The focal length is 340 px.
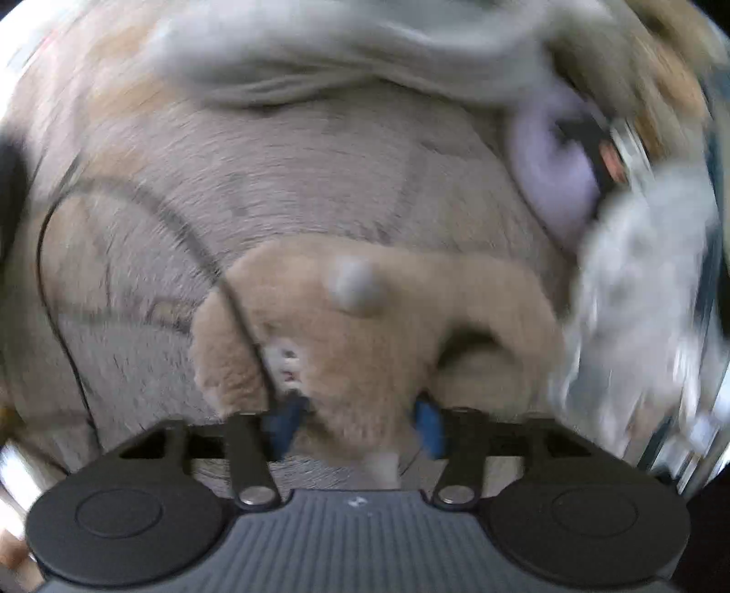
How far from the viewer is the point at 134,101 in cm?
15.1

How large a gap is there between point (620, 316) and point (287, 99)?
241 mm

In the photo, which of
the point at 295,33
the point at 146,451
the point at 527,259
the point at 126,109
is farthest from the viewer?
the point at 527,259

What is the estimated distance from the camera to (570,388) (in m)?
0.232

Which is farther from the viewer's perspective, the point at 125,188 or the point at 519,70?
the point at 125,188

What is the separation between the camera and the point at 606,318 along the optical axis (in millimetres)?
179

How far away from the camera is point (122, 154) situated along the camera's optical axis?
162 millimetres

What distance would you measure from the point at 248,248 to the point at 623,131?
0.871 ft

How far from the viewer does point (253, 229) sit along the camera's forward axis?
0.198 meters

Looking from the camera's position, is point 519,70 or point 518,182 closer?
point 519,70

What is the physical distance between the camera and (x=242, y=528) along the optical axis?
1.89 inches

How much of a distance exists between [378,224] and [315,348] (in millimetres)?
111

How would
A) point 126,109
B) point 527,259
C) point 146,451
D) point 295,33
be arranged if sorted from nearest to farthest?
point 146,451 → point 295,33 → point 126,109 → point 527,259

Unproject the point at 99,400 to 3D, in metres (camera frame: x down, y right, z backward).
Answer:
(0.073, -0.216, -0.212)

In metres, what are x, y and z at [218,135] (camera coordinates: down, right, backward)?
(-0.108, -0.086, -0.174)

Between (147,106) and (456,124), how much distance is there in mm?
204

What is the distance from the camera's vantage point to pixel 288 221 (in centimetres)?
20.0

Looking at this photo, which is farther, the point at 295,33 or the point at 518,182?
the point at 518,182

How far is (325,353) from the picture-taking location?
0.126m

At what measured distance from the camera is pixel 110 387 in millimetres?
211

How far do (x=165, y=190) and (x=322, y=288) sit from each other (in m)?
0.136

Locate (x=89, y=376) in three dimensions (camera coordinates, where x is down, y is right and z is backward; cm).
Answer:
(5.2, -21.8, -20.4)
